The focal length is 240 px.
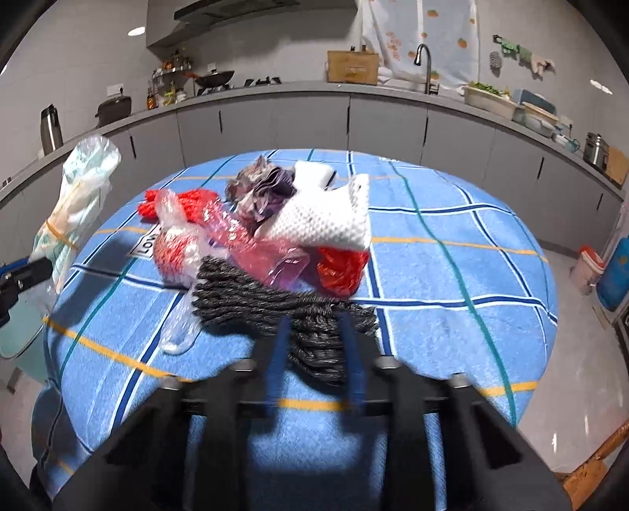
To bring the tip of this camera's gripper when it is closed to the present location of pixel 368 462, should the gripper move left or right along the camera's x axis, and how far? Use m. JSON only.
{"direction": "right", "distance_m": 0.026}

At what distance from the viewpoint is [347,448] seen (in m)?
0.088

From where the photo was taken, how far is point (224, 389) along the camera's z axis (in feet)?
0.213

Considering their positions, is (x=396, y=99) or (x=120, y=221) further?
(x=396, y=99)

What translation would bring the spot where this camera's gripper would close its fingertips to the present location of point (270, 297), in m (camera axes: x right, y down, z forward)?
(-0.024, -0.014, 0.005)

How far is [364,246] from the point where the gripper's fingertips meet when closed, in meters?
0.057

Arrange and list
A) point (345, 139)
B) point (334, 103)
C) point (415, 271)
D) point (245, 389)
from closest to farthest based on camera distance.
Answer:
point (245, 389) < point (415, 271) < point (334, 103) < point (345, 139)

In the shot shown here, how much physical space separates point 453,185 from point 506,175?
1.263m

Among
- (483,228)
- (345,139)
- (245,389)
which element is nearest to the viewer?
(245,389)

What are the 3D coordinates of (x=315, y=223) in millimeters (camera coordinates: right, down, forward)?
(3, -23, 159)

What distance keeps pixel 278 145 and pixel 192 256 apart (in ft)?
4.575

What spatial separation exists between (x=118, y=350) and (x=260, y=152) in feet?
1.491

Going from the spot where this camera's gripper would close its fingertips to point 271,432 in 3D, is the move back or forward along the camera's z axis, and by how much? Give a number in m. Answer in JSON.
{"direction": "back", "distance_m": 0.033}

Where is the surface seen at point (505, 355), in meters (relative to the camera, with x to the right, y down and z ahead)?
(0.134, 0.067, 0.117)

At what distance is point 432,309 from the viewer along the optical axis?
0.162 m

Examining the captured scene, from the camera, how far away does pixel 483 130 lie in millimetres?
948

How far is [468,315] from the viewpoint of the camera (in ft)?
0.494

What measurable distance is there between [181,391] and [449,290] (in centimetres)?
19.0

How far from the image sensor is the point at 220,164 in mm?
414

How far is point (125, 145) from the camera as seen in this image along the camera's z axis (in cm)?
102.9

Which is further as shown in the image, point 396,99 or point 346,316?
point 396,99

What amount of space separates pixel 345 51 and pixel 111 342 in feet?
6.148

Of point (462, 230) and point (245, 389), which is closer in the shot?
point (245, 389)

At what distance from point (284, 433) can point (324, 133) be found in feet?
4.612

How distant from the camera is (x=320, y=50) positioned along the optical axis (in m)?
1.322

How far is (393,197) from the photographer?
0.999ft

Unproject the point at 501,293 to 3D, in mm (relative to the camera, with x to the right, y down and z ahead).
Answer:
(165, 31, 162)
